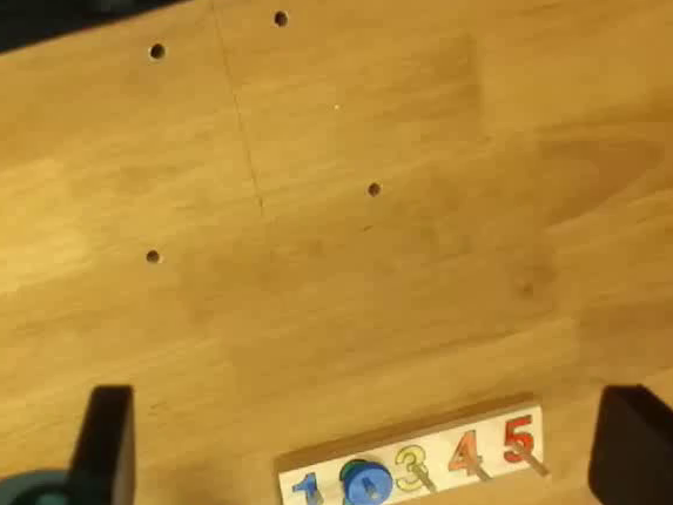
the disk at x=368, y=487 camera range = 663 millimeters
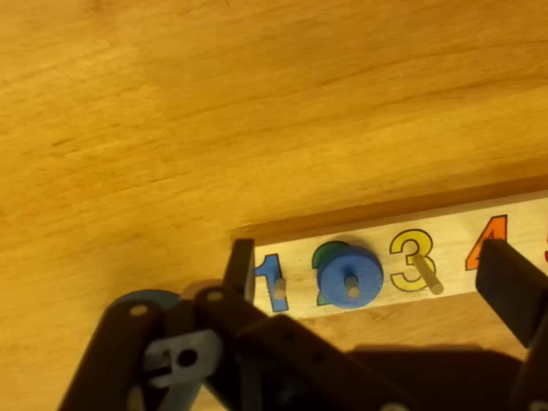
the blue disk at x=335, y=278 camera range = 237 millimeters
